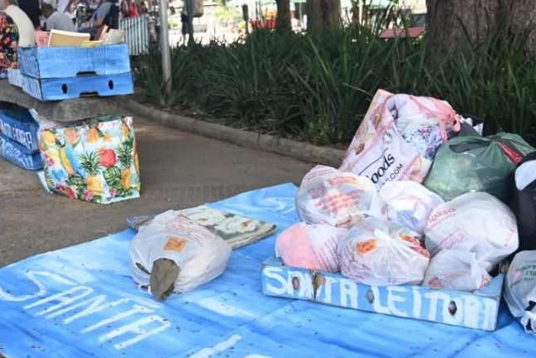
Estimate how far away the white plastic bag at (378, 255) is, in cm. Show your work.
Edge pixels: (337, 254), (429, 254)
Real span ≈ 40.1 cm
Span in the image = 429 - 337 = 92 px
Focal length ≈ 730 px
Distance = focal length · real span / span in the image = 730 · 40.1 / 92 = 318.2 cm
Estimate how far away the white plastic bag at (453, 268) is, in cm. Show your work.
Edge pixels: (426, 270), (491, 278)
Real span ≈ 27.8 cm
Span in the image = √((491 - 426)² + (278 - 270)²) = 65 px
Distance = focal length · real span / span in the image = 730 · 27.8 / 65 = 312.2 cm
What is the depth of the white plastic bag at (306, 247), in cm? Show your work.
Edge pixels: (274, 247), (337, 247)
Real span ≈ 29.5 cm
Span in the image = 337 - 274 = 63 px
Distance = focal length · real span / span in the image = 730 · 29.5 / 63 = 341.8 cm
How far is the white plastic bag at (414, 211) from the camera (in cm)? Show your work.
Edge pixels: (381, 186), (428, 217)
Real span ≈ 28.1 cm
Span in the image = √((428 - 381)² + (217 - 186)²) = 56 px
Distance = focal length · real span / span in the image = 730 · 28.1 / 56 = 366.3 cm
